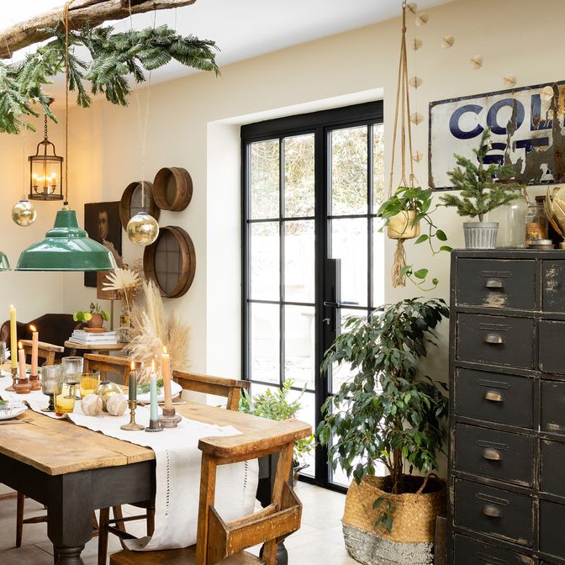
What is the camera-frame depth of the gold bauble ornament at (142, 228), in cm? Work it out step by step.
Edges: (142, 212), (142, 246)
Real size across the view ≈ 13.7 cm
Size in pixels = 246 − 212 = 34 px
Focal length ≈ 840 px
Distance = focal length × real size ÷ size in pixels = 840 × 13.7 ÷ 34 = 338.5 cm
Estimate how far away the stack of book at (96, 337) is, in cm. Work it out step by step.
Edges: (70, 337), (118, 339)
Real size across the view ≈ 34.8 cm
Size in pixels = √((118 − 70)² + (339 − 337)²) = 48 px
Distance = focal length × real size ÷ size in pixels = 840 × 34.8 ÷ 48 = 609.0 cm
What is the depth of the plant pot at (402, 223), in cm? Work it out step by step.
Edges: (385, 225), (419, 225)
Real size across the view ≈ 15.7 cm
Size in pixels = 419 − 385 = 34 px
Distance = focal length × real size ÷ size in pixels = 840 × 15.7 ÷ 34 = 387.9 cm
